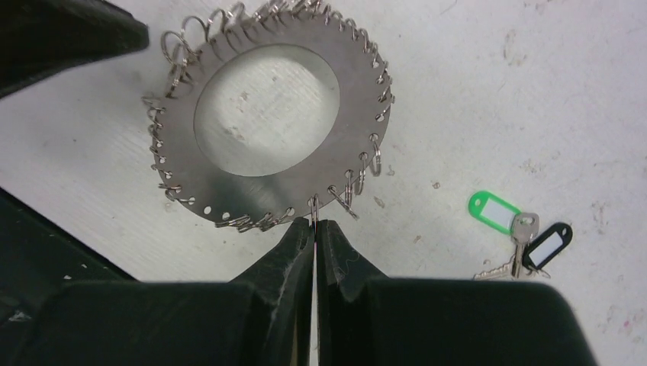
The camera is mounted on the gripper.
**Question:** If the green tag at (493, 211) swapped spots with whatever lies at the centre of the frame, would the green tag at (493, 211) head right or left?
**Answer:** left

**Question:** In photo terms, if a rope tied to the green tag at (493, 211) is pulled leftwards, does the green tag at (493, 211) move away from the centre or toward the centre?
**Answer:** toward the centre

